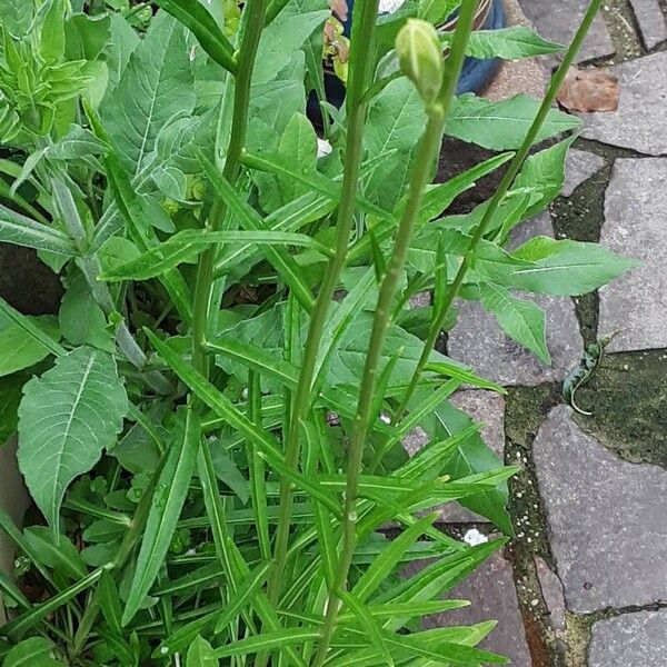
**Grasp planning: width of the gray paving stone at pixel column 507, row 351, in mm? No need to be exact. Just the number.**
184

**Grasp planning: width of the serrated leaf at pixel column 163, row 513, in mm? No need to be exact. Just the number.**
19

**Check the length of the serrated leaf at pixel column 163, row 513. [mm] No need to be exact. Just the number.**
139

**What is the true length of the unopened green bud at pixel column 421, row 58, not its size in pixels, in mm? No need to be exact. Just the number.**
32

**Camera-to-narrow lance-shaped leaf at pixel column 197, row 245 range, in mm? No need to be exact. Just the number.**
735

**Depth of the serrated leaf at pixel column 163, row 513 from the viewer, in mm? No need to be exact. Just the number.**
899

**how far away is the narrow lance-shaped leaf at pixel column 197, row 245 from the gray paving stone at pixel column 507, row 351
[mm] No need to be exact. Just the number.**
844

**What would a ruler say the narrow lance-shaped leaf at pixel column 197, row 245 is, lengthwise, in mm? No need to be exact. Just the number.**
116

